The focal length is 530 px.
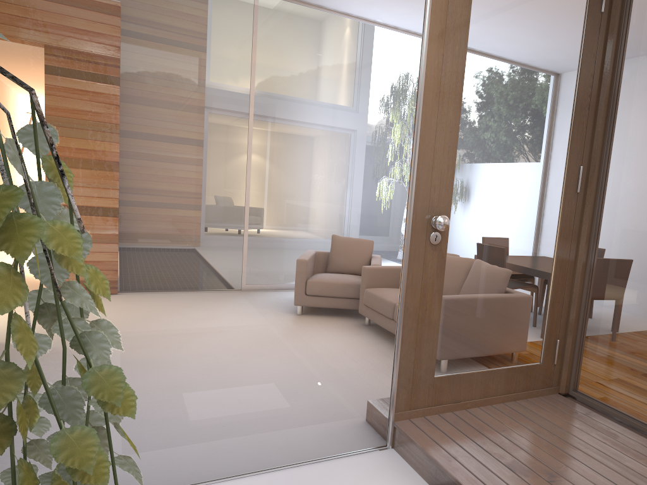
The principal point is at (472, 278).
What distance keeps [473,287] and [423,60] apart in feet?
3.59

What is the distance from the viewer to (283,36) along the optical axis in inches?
79.1

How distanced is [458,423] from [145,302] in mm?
1465

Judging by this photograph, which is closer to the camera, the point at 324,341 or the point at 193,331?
the point at 193,331

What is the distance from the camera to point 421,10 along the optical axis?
7.51 feet

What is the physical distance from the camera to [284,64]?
6.65 ft

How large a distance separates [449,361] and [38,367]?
2491 mm

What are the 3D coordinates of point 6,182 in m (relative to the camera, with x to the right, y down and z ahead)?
(-0.20, -0.04, 0.23)

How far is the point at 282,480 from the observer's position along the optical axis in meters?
2.23

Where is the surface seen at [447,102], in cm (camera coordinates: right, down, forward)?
(-13, -80, 243)

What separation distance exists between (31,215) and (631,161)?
2845mm

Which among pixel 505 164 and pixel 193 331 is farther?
pixel 505 164

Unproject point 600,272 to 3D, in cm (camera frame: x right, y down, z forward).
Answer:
(72, -3, 299)

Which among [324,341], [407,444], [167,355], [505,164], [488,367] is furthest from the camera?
[488,367]

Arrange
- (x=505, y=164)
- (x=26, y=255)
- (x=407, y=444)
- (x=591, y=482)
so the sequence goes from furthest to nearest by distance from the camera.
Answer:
(x=505, y=164), (x=407, y=444), (x=591, y=482), (x=26, y=255)

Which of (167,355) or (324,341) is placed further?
(324,341)

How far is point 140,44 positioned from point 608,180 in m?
2.22

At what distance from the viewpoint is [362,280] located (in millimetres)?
2361

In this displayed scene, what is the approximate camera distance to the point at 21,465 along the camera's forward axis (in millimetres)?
241

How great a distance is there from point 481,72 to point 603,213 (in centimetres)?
104

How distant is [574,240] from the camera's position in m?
3.02

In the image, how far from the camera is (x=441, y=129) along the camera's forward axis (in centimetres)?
244

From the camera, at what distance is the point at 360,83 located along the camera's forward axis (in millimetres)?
2202
